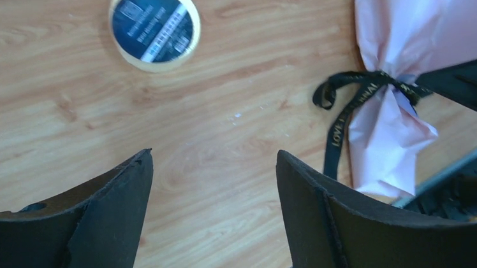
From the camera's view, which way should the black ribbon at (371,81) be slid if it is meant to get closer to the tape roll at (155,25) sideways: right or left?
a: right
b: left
b
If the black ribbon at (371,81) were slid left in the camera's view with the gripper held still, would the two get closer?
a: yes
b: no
a
